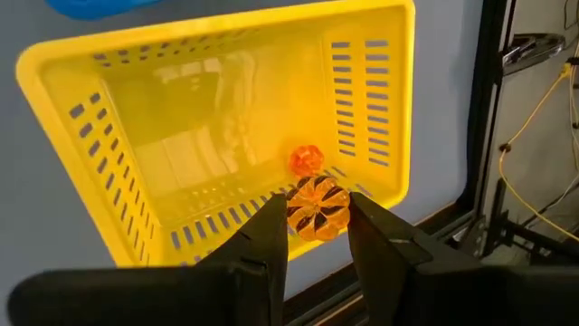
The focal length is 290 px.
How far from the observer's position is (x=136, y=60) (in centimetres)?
12.4

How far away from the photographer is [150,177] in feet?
0.517

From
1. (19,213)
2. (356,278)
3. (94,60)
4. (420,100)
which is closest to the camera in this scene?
(94,60)

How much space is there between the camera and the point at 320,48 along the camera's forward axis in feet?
0.592

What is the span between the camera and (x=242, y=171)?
18.3 cm

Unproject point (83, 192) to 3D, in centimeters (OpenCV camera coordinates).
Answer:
(-6.6, 1.0, 9.4)

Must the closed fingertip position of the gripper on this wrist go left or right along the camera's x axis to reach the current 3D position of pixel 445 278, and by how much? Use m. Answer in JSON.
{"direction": "right", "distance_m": 0.017}

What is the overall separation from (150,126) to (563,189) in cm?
393.7

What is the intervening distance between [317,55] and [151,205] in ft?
0.430

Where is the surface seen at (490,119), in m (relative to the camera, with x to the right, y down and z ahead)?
(0.195, -0.040, 0.279)

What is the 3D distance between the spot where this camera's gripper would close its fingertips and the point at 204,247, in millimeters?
77

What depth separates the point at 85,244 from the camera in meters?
0.153

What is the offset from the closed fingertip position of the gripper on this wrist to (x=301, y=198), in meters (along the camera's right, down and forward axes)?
(-0.005, -0.005, 0.002)

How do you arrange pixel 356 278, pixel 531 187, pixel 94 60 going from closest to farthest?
1. pixel 94 60
2. pixel 356 278
3. pixel 531 187

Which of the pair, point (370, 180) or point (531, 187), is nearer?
point (370, 180)

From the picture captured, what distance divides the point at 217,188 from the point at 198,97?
56mm

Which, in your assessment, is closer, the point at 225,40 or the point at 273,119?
the point at 225,40

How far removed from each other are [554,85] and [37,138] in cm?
294.9

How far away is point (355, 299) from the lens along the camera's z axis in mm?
273

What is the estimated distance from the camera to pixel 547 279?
3.4 cm

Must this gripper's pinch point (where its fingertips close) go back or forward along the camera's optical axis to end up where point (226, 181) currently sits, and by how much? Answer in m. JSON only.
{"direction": "forward", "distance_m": 0.071}

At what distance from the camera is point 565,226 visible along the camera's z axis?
327.5 centimetres

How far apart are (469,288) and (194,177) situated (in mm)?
150

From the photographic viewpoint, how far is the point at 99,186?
99 mm

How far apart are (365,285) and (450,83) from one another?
228 mm

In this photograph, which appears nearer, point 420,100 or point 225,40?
point 225,40

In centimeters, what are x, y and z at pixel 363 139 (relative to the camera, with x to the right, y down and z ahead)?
(4.8, -1.4, 18.7)
